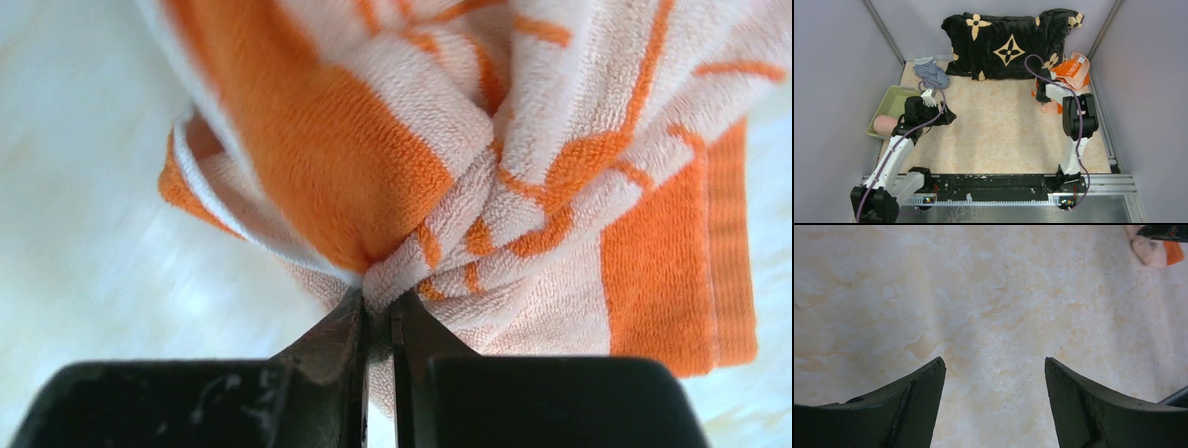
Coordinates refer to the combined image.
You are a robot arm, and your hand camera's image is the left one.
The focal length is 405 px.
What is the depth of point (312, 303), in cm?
16.0
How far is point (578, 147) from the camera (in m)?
0.12
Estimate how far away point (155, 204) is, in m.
0.14
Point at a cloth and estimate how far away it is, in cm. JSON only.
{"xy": [561, 187], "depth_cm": 12.5}
